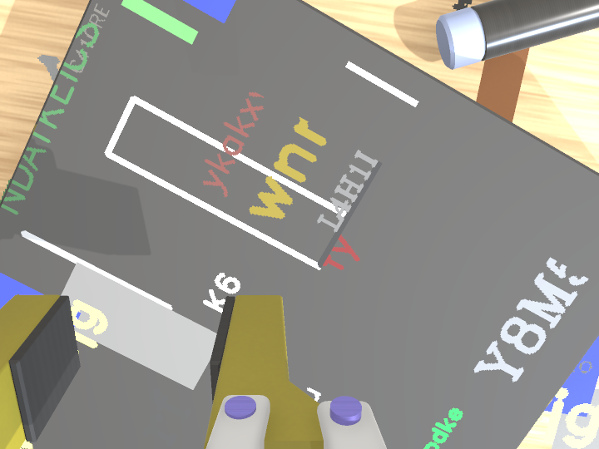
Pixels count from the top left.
Measured in 3D, the distance from the box seen at (304, 205) to the spot at (24, 263) is 80 mm.
From the lens, the box seen at (304, 205) is about 157 mm away.
Measured from the camera, the spot at (259, 58) is 149 mm away.
From the viewpoint of this photo, the spot at (17, 8) is 174 mm away.
